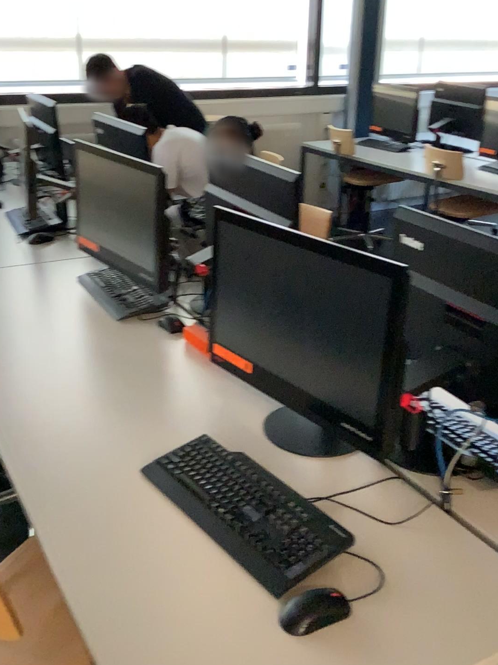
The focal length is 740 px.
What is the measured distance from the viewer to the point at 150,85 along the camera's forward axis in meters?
4.46

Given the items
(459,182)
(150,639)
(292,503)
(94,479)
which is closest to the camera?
(150,639)

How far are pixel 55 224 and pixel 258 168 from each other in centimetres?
121

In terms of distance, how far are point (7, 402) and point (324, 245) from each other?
856mm

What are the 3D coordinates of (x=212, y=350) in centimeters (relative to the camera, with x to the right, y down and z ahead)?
(-10, 5, 202)

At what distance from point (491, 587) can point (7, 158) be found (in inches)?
140

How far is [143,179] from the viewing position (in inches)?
91.9

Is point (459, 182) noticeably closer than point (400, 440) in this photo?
No

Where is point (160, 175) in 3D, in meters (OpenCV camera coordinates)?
(-0.27, -0.48, 2.26)

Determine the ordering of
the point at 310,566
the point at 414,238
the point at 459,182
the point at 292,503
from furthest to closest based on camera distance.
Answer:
the point at 459,182
the point at 414,238
the point at 292,503
the point at 310,566

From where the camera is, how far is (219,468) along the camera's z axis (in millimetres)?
1504

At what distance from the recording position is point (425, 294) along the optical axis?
157 centimetres

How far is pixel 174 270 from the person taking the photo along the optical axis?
2.35 metres

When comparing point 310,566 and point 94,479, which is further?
point 94,479

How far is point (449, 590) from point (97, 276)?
1.77 meters

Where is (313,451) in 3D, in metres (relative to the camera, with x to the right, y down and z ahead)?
(0.14, 0.26, 1.62)

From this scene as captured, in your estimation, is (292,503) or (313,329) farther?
(313,329)

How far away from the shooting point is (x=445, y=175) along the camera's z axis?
15.2 feet

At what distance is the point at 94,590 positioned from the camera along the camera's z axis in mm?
1210

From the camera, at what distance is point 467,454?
61.3 inches

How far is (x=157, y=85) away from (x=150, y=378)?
120 inches

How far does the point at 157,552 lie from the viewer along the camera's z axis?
4.28 ft

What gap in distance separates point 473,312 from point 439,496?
1.25ft
